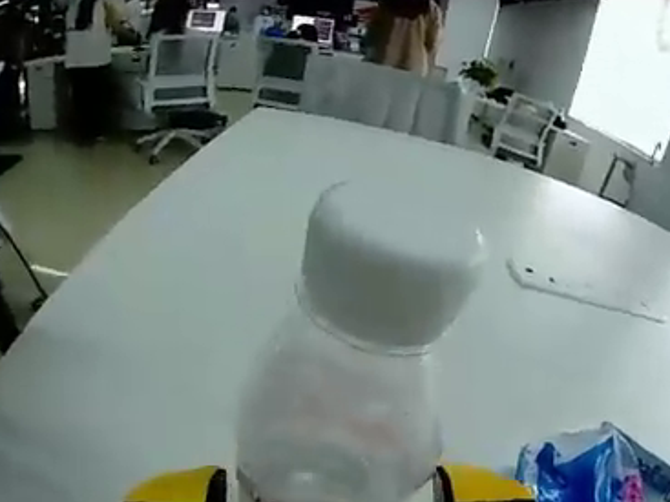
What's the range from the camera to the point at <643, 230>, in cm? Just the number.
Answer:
81.0
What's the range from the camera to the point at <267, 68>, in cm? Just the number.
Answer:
252.6
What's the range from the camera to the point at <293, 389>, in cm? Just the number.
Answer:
7.1
